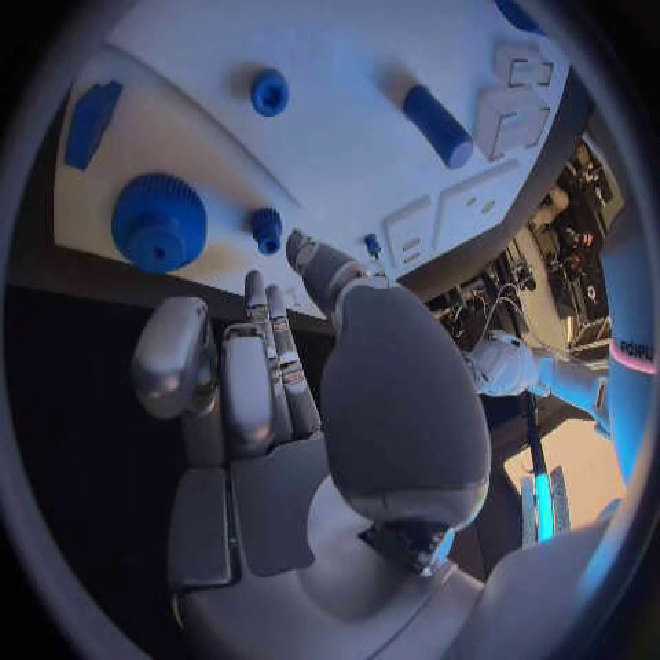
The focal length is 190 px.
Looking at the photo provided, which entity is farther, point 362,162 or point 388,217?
point 388,217

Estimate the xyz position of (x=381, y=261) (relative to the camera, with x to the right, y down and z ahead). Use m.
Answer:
(0.077, -0.073, 0.236)

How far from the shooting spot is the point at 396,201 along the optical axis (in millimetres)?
141

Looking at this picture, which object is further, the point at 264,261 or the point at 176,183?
the point at 264,261

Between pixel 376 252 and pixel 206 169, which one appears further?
pixel 376 252

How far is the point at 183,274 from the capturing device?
129 mm

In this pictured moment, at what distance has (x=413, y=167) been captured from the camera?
108 mm

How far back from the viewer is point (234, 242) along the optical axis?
0.418 ft

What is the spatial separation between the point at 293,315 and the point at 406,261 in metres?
0.197

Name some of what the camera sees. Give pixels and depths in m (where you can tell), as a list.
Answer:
- blue gear (160, 222)
- small peg (373, 245): 0.178 m

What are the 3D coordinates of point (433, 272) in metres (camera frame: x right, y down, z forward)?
(0.233, -0.098, 0.348)

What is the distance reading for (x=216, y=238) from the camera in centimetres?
11.6

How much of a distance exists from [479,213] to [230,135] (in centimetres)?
27.7

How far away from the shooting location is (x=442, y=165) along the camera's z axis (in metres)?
0.110

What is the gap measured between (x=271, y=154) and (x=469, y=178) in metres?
0.186

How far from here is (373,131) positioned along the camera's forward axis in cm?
7.6

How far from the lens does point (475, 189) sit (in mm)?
131

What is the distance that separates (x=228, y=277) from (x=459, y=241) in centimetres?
32.8
